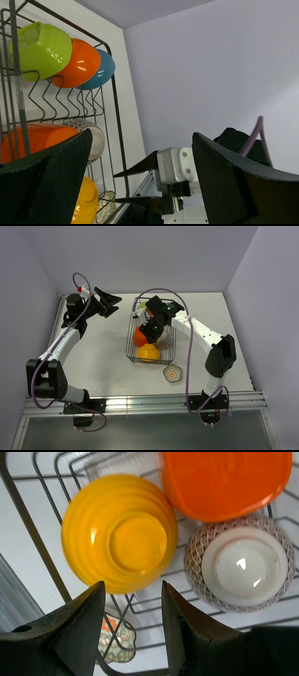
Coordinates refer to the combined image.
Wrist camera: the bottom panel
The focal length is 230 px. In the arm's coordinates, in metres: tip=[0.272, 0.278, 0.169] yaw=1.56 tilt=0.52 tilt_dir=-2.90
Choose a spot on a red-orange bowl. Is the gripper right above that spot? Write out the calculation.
Red-orange bowl: pixel (226, 467)
Where the gripper would land: (145, 553)
Error right in the image ~ 0.060 m
Error up in the image ~ 0.073 m
Image right, in the arm's axes = (cos(yaw), sin(yaw)) = (cos(1.56), sin(1.56)) = (0.011, 1.000)
Image up, in the arm's axes = (-sin(yaw), cos(yaw)) = (-1.000, 0.011)
Move = error right * image right + error up * image up = 0.060 * (0.011, 1.000) + 0.073 * (-1.000, 0.011) = (-0.072, 0.061) m
Target = tip + move = (0.272, 0.278) + (-0.072, 0.061) = (0.200, 0.339) m
Distance to move = sqrt((-0.072)**2 + 0.061**2) = 0.094 m
Lined up (within 0.02 m)? 0.094 >= 0.02, so no
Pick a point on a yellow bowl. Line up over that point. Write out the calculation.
Yellow bowl: pixel (118, 533)
Where the gripper would land: (145, 553)
Error right in the image ~ -0.021 m
Error up in the image ~ 0.020 m
Image right, in the arm's axes = (cos(yaw), sin(yaw)) = (cos(1.56), sin(1.56)) = (0.011, 1.000)
Image up, in the arm's axes = (-sin(yaw), cos(yaw)) = (-1.000, 0.011)
Move = error right * image right + error up * image up = -0.021 * (0.011, 1.000) + 0.020 * (-1.000, 0.011) = (-0.020, -0.021) m
Target = tip + move = (0.272, 0.278) + (-0.020, -0.021) = (0.252, 0.257) m
Distance to move = sqrt((-0.020)**2 + (-0.021)**2) = 0.029 m
Lined up to begin with (within 0.02 m)? 0.029 >= 0.02, so no
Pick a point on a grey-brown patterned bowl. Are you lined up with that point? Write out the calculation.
Grey-brown patterned bowl: pixel (240, 563)
Where the gripper would land: (145, 553)
Error right in the image ~ 0.085 m
Error up in the image ~ -0.006 m
Image right, in the arm's axes = (cos(yaw), sin(yaw)) = (cos(1.56), sin(1.56)) = (0.011, 1.000)
Image up, in the arm's axes = (-sin(yaw), cos(yaw)) = (-1.000, 0.011)
Move = error right * image right + error up * image up = 0.085 * (0.011, 1.000) + (-0.006) * (-1.000, 0.011) = (0.007, 0.085) m
Target = tip + move = (0.272, 0.278) + (0.007, 0.085) = (0.279, 0.363) m
Distance to move = sqrt(0.007**2 + 0.085**2) = 0.085 m
Lined up (within 0.02 m)? 0.085 >= 0.02, so no
